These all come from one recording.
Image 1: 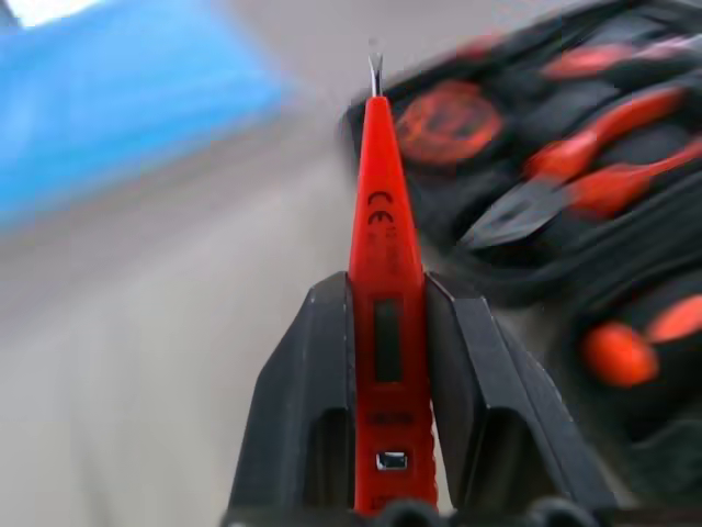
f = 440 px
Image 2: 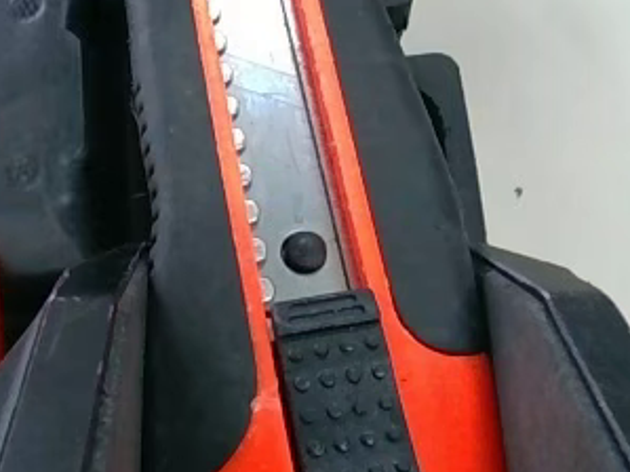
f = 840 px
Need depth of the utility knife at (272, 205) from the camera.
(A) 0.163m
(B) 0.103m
B
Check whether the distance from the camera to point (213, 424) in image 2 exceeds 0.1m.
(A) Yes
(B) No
B
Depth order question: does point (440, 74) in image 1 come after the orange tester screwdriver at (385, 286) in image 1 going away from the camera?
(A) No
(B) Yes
B
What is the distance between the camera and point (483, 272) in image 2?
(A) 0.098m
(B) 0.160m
A
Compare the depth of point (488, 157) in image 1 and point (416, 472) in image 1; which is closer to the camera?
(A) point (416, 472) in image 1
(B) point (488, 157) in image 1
A
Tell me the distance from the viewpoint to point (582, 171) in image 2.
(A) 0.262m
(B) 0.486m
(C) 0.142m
C
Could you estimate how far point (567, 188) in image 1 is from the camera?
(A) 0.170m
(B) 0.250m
A
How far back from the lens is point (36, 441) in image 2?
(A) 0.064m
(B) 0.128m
A
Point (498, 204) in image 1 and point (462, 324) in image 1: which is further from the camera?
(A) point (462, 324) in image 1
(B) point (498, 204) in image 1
B
